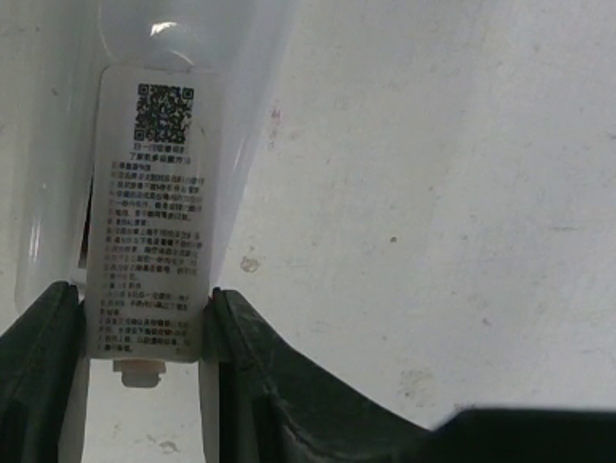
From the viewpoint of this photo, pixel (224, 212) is 7.0 in away.
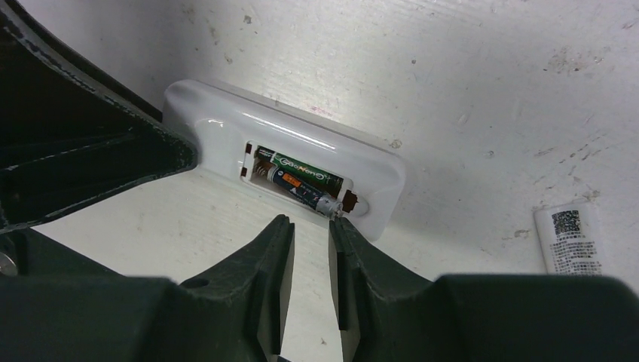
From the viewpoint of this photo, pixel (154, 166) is 6.0 in away.
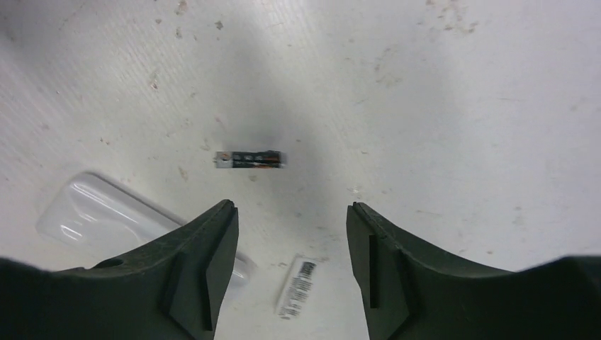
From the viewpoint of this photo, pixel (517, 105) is 8.5 in away.
